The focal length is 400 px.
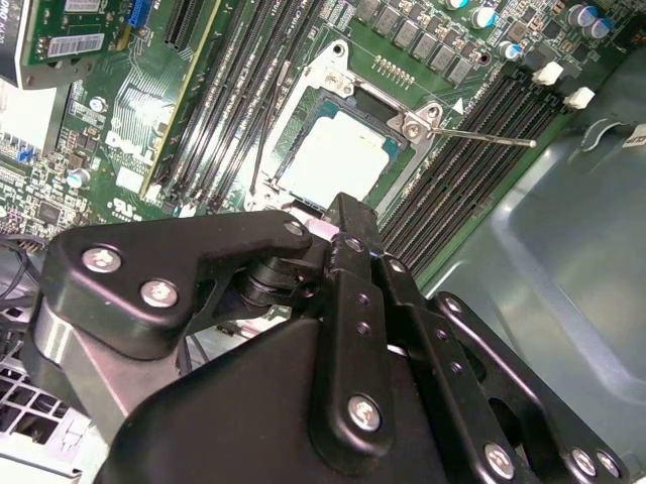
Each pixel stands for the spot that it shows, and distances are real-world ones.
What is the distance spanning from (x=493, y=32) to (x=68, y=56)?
18.2 centimetres

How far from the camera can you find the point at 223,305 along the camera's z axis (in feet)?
0.355

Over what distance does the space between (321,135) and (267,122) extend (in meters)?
0.029

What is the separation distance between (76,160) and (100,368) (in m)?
0.193

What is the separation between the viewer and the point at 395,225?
9.24 inches

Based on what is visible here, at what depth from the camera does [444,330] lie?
100 millimetres

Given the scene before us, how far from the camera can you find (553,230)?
0.620ft

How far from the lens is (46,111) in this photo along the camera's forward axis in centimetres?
20.1

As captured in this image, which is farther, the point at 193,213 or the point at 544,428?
the point at 193,213

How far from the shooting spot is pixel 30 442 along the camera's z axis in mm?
225

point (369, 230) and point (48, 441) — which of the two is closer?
point (369, 230)

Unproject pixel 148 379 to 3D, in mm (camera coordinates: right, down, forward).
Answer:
(-29, 24, 67)

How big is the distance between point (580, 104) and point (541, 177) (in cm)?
4.3

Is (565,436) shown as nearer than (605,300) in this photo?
Yes

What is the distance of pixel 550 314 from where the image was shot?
0.167 m

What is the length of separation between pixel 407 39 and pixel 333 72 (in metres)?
0.037

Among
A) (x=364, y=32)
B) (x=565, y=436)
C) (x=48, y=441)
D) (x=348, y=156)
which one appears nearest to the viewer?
(x=565, y=436)

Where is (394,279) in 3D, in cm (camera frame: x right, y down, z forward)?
(2.2, 1.2, 12.2)

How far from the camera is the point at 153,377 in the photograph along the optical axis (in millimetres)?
68

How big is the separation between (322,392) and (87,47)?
0.164 metres

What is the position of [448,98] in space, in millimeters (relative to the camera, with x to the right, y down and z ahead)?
(64, -71, 201)

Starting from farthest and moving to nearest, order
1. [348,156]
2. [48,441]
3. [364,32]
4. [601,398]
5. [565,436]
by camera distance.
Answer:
[48,441] > [348,156] > [364,32] > [601,398] > [565,436]

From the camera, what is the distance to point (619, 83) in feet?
0.618
